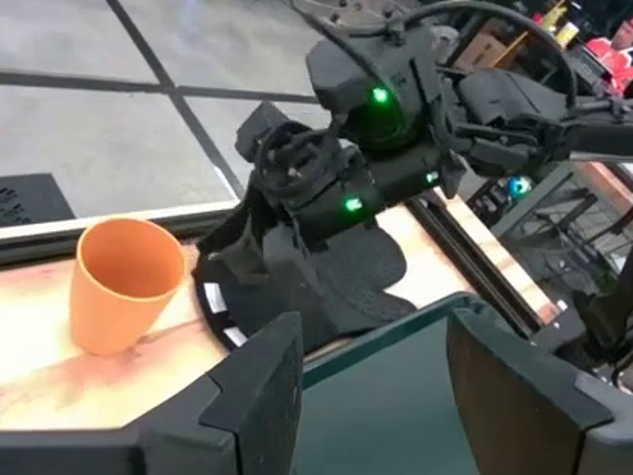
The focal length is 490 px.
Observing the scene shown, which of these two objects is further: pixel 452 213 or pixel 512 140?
pixel 452 213

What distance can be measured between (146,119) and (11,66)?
1.663 ft

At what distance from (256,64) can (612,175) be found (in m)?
1.998

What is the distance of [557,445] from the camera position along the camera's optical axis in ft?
0.204

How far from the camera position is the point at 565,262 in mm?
2633

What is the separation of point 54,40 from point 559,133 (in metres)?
2.326

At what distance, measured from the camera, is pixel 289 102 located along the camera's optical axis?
2827 millimetres

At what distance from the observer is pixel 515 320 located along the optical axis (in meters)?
0.762

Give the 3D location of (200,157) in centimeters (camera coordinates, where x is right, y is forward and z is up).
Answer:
(-48.6, 208.6, 33.4)

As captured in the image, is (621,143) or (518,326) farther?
(518,326)

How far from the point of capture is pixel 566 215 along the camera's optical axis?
10.073 ft

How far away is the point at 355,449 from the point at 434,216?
1.615ft

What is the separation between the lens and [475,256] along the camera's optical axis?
0.839 metres

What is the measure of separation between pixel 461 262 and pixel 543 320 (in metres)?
0.167

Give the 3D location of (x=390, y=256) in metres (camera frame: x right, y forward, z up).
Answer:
(0.105, 0.700, -0.027)

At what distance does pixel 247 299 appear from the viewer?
19.54 inches

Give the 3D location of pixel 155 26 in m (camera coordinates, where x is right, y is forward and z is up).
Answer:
(-0.845, 2.630, 1.111)

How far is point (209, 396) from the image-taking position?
0.220 feet

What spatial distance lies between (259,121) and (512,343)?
289 mm

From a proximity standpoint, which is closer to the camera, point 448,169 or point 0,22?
point 448,169

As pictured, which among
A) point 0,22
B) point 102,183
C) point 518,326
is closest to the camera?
point 518,326

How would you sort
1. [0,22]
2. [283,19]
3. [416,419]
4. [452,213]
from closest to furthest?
[416,419] → [452,213] → [0,22] → [283,19]

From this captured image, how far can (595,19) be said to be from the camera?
4.350 meters
